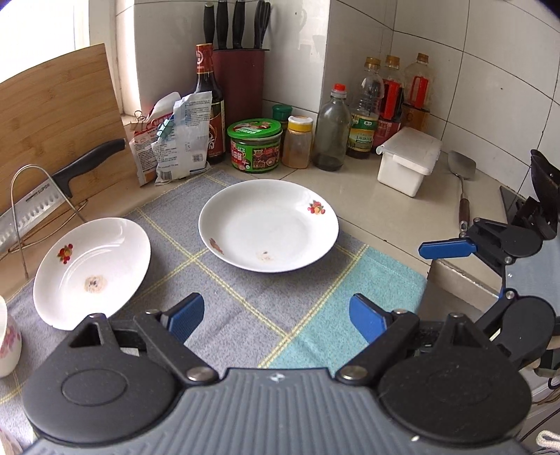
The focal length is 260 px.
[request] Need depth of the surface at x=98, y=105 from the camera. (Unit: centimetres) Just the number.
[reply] 30.4
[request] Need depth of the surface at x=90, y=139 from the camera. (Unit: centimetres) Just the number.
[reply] 30.9
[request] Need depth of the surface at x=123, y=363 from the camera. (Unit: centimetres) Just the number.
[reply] 5.7
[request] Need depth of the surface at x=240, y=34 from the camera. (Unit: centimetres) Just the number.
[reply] 43.6
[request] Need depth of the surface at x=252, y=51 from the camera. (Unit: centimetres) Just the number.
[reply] 42.2
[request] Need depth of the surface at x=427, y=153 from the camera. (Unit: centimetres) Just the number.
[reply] 45.5
